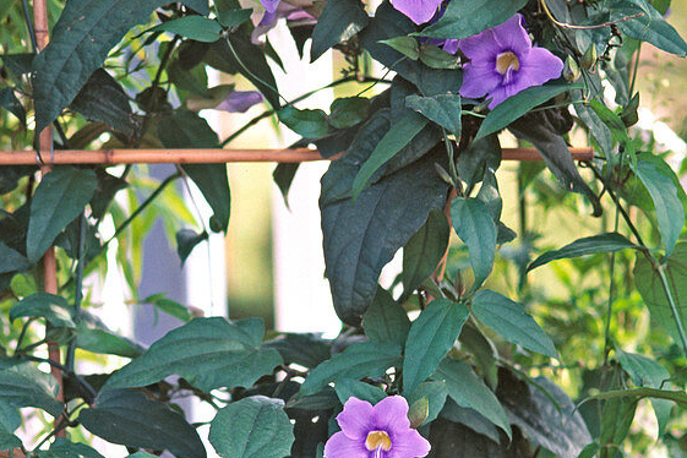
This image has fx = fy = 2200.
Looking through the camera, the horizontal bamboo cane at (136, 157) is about 1.94 meters away.
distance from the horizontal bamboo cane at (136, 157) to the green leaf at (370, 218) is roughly 0.23 meters
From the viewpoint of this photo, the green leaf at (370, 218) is 1.85 meters away.
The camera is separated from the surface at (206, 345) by 1.91 meters.
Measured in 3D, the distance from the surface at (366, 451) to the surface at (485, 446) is 0.23 meters.
